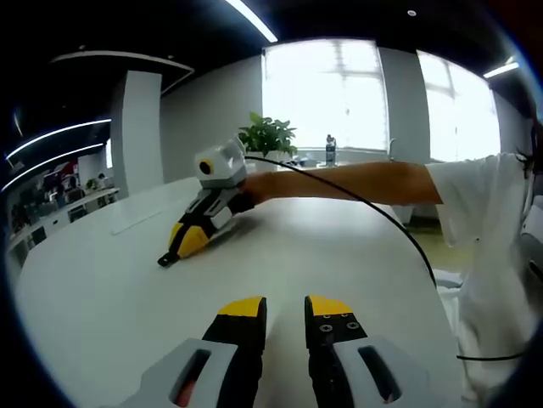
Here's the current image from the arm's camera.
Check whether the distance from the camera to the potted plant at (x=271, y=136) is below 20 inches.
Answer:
nope
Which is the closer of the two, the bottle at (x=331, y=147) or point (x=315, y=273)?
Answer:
point (x=315, y=273)
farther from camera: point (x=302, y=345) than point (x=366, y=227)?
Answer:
nope
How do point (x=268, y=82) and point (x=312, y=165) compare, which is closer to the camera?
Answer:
point (x=312, y=165)
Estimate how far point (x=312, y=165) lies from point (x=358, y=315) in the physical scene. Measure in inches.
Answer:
50.7
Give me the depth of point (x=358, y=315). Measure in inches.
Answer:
4.9
